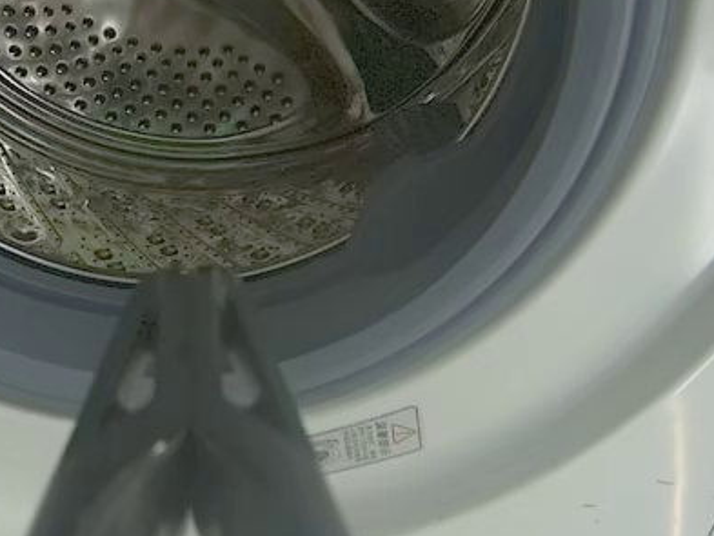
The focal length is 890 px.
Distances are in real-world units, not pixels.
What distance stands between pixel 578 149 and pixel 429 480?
164 millimetres

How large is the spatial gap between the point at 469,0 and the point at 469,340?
37.1cm

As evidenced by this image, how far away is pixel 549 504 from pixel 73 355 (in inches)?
8.38

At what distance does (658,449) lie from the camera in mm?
392

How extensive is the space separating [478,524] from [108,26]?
1.572 feet

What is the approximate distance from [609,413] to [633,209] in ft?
0.291

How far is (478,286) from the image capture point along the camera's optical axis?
1.167ft

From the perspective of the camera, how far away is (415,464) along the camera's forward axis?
40.8cm

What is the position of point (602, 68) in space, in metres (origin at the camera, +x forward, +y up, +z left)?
(0.311, 0.066, -0.079)

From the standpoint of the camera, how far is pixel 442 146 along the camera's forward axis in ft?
1.282

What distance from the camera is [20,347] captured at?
0.363 meters

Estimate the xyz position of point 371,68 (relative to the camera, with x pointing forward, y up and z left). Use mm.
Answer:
(714, 157, -9)

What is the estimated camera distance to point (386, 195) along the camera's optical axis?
1.302 feet

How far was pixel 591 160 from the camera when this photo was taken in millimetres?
333

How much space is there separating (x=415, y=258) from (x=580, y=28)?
0.365 ft

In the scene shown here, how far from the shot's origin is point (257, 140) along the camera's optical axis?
2.478 ft

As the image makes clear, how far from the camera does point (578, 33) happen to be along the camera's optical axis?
305 millimetres

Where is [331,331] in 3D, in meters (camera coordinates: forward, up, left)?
(0.374, -0.026, 0.012)
